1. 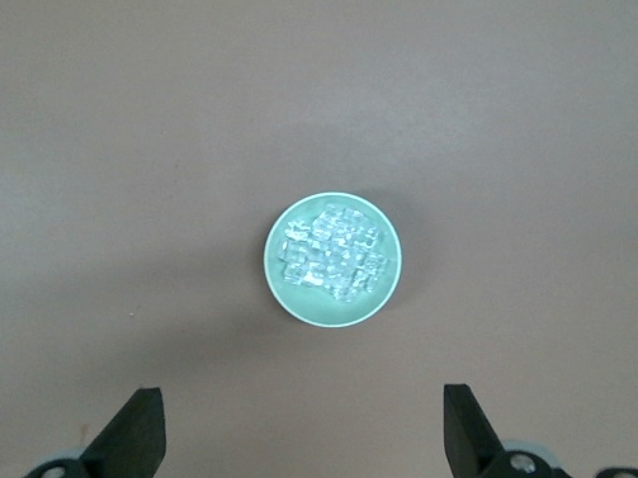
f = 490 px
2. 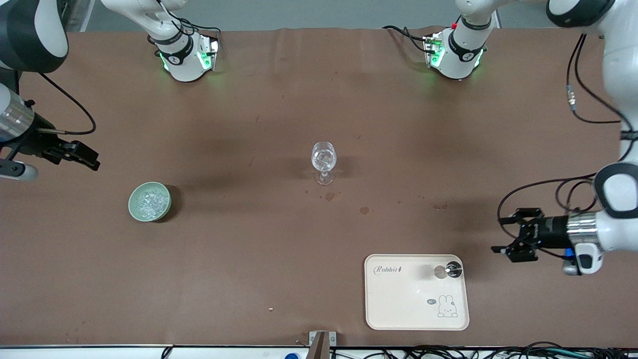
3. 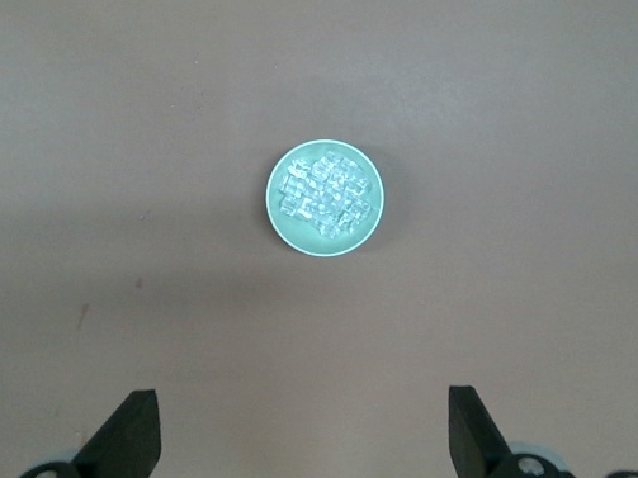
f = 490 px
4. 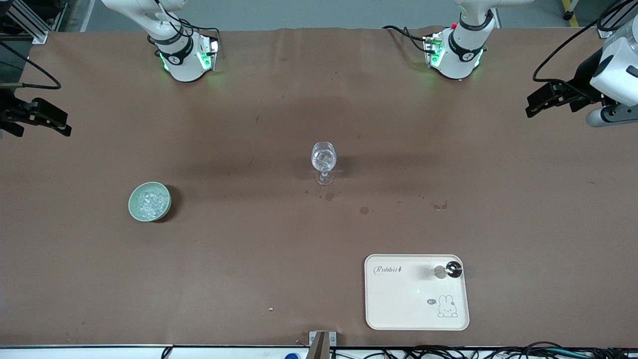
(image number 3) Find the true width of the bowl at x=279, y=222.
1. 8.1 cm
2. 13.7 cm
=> 2
